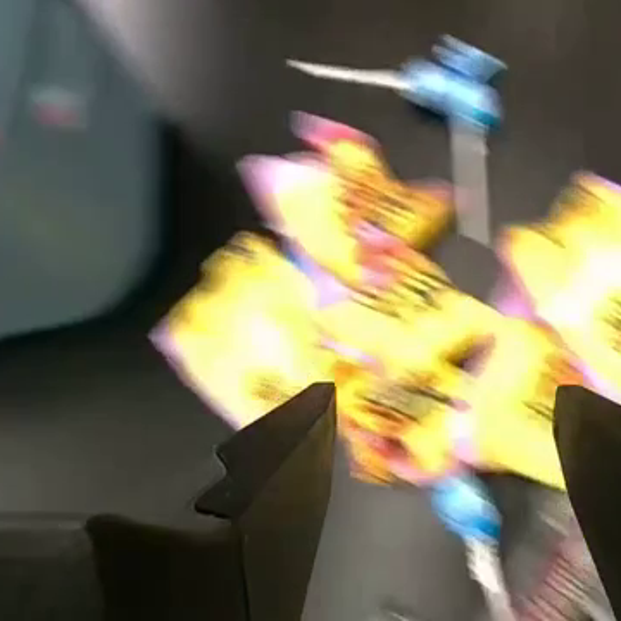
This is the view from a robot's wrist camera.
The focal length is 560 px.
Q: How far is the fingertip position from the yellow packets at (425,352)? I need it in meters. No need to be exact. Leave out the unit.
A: 0.10
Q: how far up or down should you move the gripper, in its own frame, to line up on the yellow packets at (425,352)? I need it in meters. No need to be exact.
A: 0.03 down
